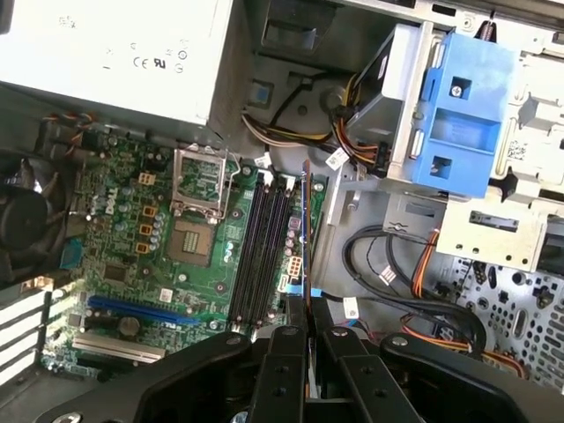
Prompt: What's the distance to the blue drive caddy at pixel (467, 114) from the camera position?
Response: Depth: 0.186 m.

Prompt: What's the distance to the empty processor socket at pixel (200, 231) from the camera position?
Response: Depth: 0.339 m.

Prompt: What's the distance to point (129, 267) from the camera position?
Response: Depth: 0.342 m.

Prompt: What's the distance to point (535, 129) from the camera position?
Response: Depth: 0.197 m.

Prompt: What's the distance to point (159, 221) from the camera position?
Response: Depth: 0.334 m.

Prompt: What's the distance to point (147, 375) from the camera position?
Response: Depth: 0.089 m.

